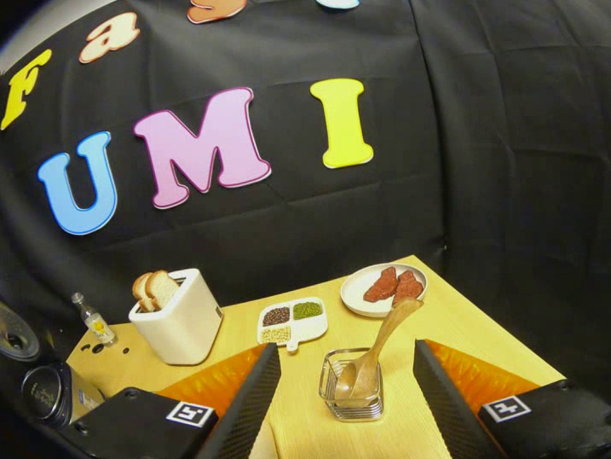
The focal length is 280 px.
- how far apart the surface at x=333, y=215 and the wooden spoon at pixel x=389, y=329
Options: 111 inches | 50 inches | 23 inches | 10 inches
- 23 inches
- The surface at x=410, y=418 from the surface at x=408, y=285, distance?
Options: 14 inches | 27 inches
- 14 inches
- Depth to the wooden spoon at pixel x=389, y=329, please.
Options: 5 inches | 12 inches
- 12 inches
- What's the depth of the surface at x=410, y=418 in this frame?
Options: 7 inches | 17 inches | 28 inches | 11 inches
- 11 inches
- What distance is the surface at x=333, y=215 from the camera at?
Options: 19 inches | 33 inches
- 33 inches
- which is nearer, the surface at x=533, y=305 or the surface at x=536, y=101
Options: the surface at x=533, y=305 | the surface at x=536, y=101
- the surface at x=536, y=101
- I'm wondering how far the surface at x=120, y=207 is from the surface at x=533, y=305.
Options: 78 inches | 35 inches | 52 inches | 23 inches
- 52 inches
